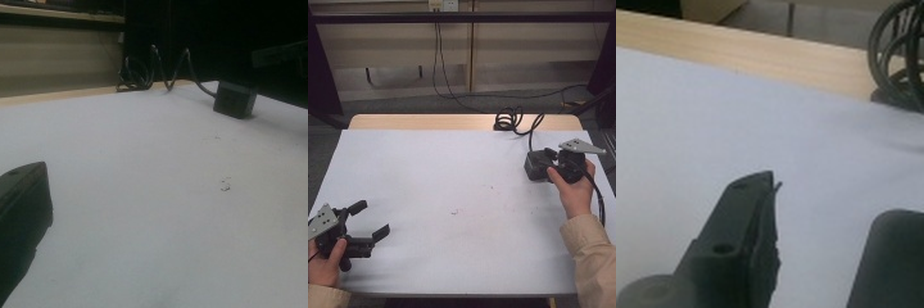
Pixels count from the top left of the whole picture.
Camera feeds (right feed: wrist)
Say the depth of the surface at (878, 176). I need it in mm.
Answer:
260 millimetres
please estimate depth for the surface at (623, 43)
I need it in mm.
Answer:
481 millimetres
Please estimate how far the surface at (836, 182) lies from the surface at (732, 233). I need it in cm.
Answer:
18.3 centimetres
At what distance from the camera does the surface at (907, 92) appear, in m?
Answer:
0.315 metres
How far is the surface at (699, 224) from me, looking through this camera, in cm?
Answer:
25.0 centimetres
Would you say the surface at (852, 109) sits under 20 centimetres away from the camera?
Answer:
nope
